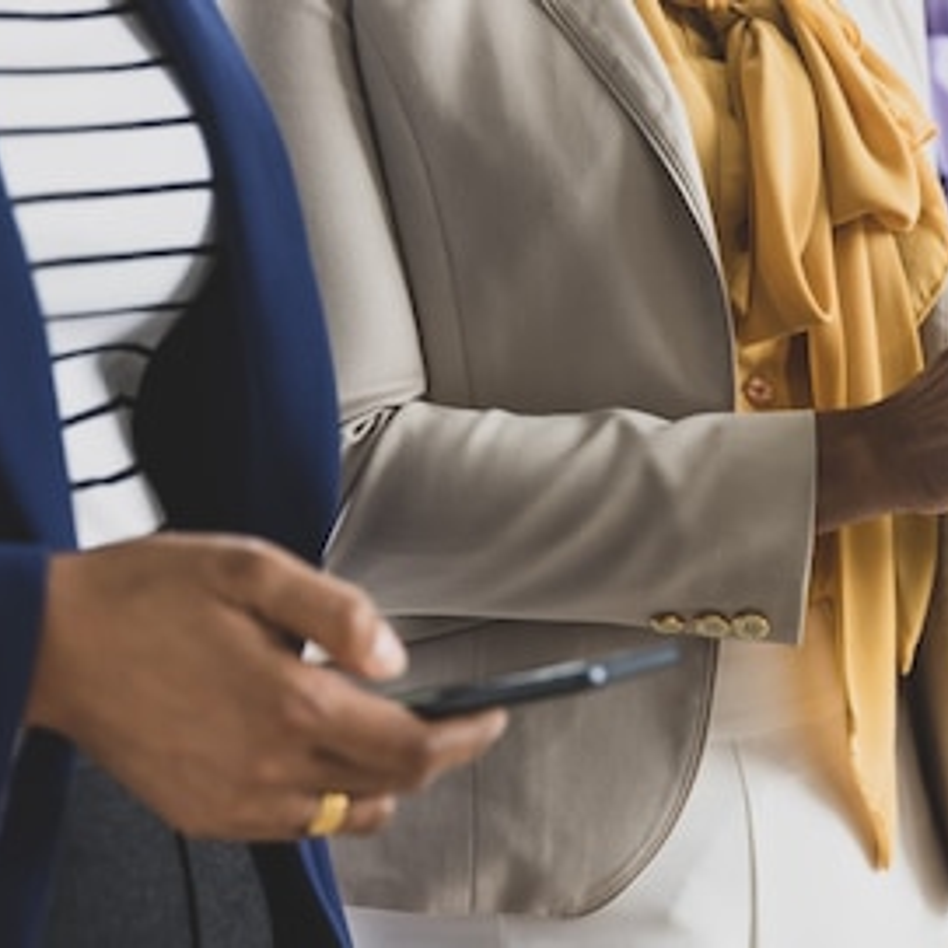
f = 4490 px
Along the camera's viewing axis, the smartphone at 536,683 is 1.59 m out.
